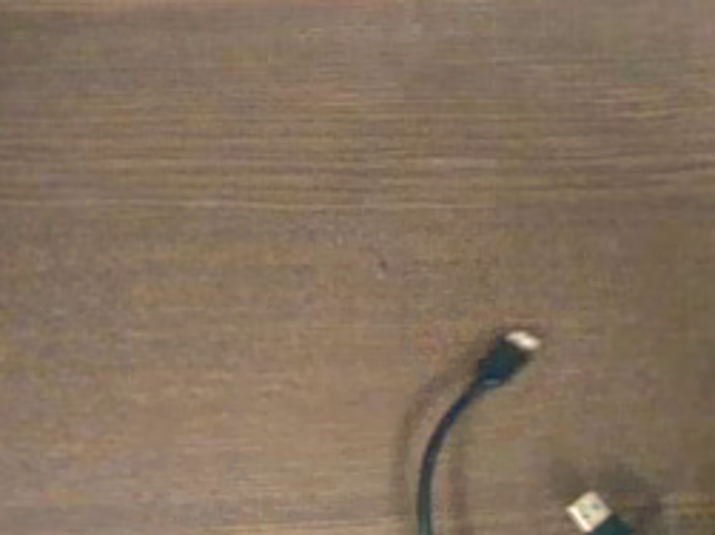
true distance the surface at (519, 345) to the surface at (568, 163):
9 cm
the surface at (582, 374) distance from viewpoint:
39 cm
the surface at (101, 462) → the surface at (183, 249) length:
10 cm
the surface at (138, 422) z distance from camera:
42 cm
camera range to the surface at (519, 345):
40 cm
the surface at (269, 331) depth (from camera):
42 cm
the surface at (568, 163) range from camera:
41 cm
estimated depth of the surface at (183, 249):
44 cm
